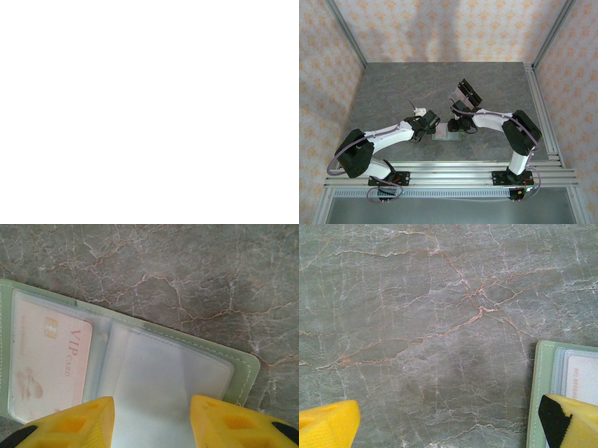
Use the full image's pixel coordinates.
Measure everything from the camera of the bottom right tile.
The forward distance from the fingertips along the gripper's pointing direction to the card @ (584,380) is 0.03 m.
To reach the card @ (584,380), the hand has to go right.
